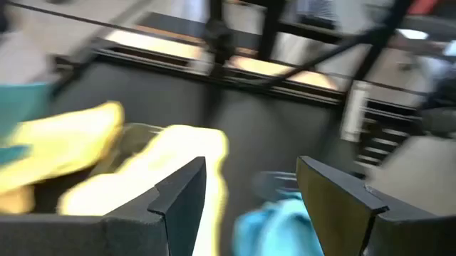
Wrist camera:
the blue towel at <274, 231> L/R of the jaws: right
the blue towel at <274, 231> vertical alignment error from the tool axis, hand camera: down 141 mm
the blue towel at <274, 231> along-axis offset from the jaw tips: 109 mm
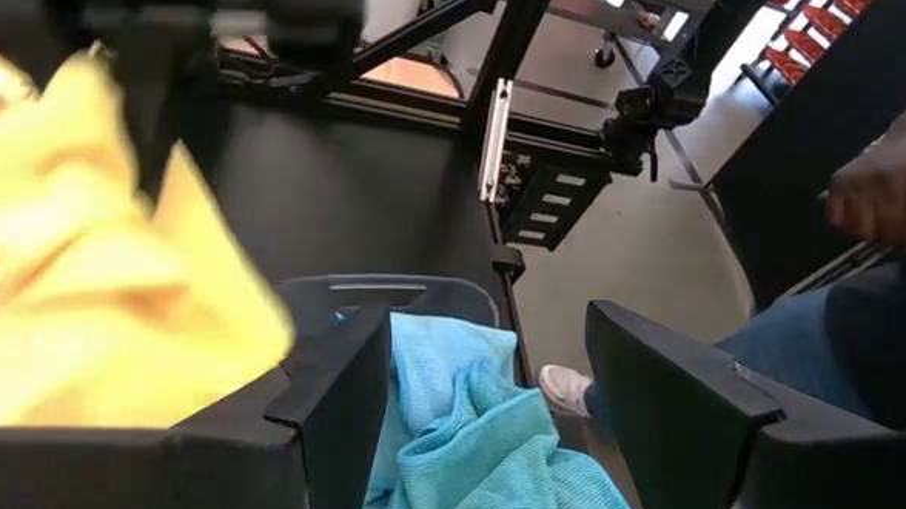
the yellow cloth at <85, 318> L/R of the jaws: left
the blue towel at <478, 465> vertical alignment error from the tool axis, hand camera: down 152 mm
the blue towel at <478, 465> along-axis offset from the jaw tips: 119 mm
